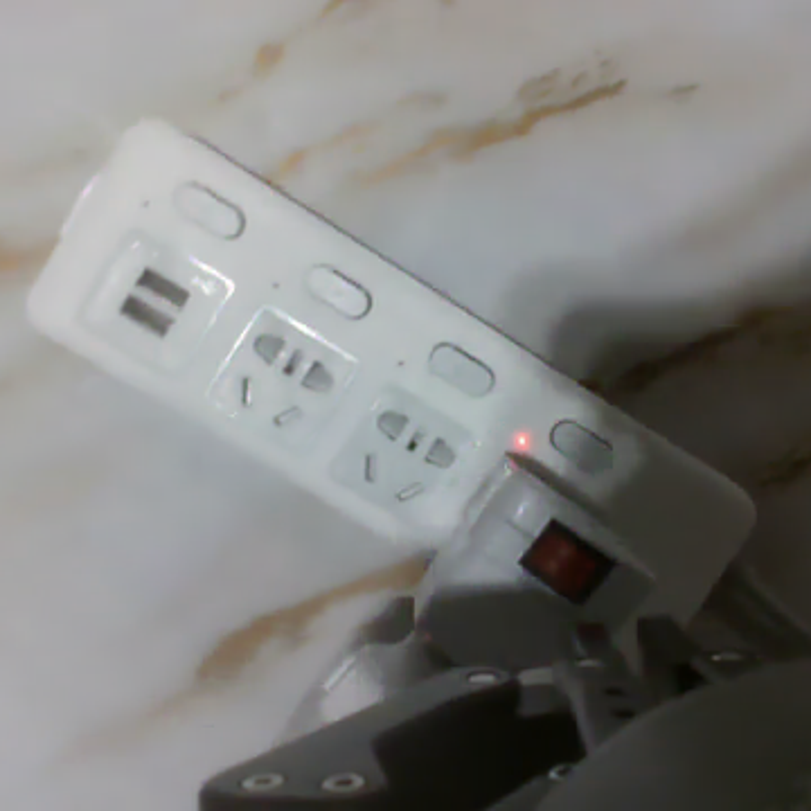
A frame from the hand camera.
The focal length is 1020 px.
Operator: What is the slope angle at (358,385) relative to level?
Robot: 2 degrees.
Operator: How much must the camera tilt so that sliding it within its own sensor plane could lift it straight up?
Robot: 85 degrees.
